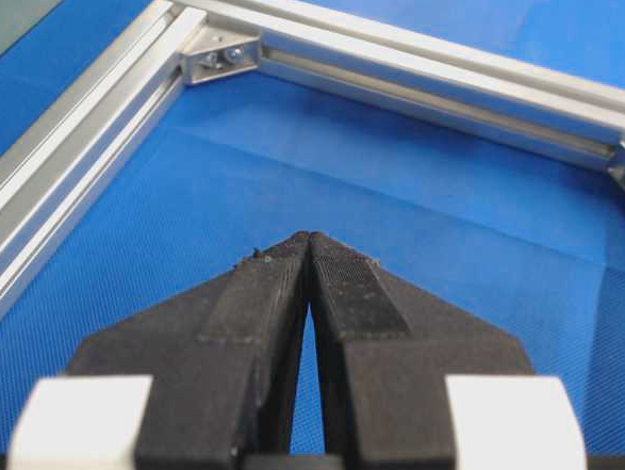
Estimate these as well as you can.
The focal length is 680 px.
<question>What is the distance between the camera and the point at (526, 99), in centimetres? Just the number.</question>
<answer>29.9</answer>
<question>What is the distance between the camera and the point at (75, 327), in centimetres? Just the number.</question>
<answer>24.4</answer>
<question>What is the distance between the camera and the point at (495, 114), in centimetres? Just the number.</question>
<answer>31.8</answer>
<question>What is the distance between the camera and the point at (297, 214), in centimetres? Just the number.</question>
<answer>28.5</answer>
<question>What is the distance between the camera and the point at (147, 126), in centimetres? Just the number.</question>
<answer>30.8</answer>
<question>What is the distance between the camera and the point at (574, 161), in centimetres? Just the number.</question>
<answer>31.4</answer>
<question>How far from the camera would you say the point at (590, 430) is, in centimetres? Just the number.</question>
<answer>23.3</answer>
